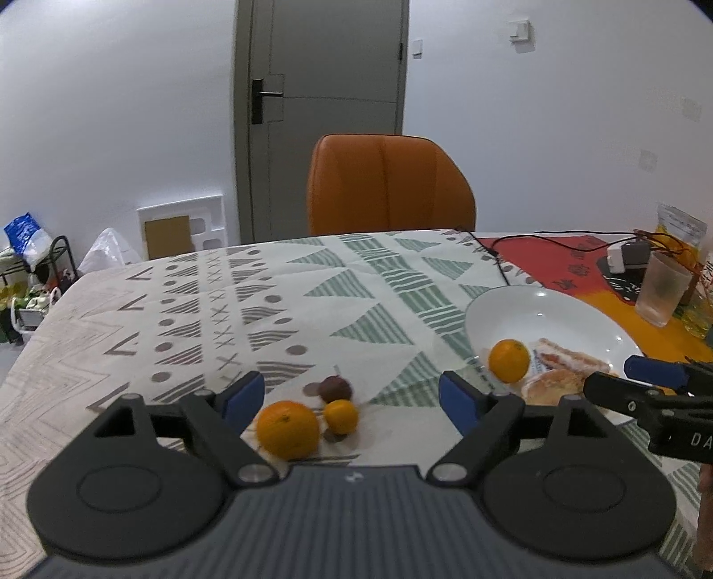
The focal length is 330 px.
Does the small orange citrus seen at <340, 413> have a width larger than 1.1 centimeters? Answer in JSON.
Answer:
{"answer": true}
From where this photo was taken, how far away is the small orange citrus seen at <340, 413> in centimetres? A rough figure will do. Answer in JSON.
Answer:
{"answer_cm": 22}
Give me the range from the camera to the large orange seen at <285, 429>. I need it in centimetres. A rough figure will do. Answer in JSON.
Answer:
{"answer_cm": 19}
